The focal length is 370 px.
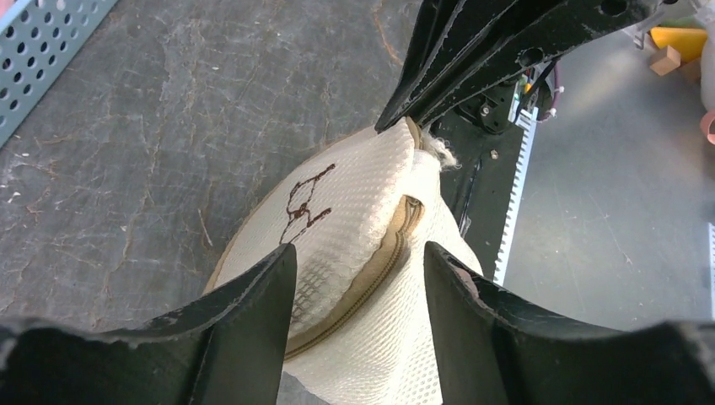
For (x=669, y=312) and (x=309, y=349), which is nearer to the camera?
(x=309, y=349)

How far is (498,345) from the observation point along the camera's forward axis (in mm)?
66

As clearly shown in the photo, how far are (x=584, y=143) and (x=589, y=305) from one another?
22.4 cm

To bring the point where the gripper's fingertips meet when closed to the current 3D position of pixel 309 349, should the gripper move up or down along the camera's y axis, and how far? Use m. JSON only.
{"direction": "down", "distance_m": 0.041}

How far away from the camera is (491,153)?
0.436 metres

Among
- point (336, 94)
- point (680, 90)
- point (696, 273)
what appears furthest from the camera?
point (680, 90)

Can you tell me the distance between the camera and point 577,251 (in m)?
0.443

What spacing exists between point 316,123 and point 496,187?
0.219 meters

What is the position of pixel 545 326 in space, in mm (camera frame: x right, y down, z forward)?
(33, 22, 66)

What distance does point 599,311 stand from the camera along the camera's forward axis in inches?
16.83

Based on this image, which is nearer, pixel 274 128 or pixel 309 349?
pixel 309 349

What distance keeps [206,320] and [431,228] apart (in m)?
0.110

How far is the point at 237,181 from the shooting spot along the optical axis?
1.070ft

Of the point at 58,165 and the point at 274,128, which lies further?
the point at 274,128

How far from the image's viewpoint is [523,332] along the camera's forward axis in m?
0.060

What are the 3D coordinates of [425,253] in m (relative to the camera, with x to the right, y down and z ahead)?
(0.024, 0.019, 0.140)

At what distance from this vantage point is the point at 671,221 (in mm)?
526

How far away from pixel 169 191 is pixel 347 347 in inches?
9.00

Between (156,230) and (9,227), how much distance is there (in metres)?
0.093

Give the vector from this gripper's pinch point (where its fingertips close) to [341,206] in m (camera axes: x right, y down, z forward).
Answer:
(-0.008, -0.017, 0.014)

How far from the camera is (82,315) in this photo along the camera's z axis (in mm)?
260

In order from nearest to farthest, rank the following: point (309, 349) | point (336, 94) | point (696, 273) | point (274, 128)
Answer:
1. point (309, 349)
2. point (274, 128)
3. point (336, 94)
4. point (696, 273)

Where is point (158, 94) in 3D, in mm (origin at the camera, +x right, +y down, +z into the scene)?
(-183, -97, 323)

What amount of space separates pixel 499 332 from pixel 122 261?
299 millimetres

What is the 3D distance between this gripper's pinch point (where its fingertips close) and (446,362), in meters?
0.057

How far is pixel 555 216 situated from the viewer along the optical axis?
0.447 meters

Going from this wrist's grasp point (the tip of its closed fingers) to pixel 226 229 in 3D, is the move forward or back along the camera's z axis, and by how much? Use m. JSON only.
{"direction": "forward", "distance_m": 0.162}
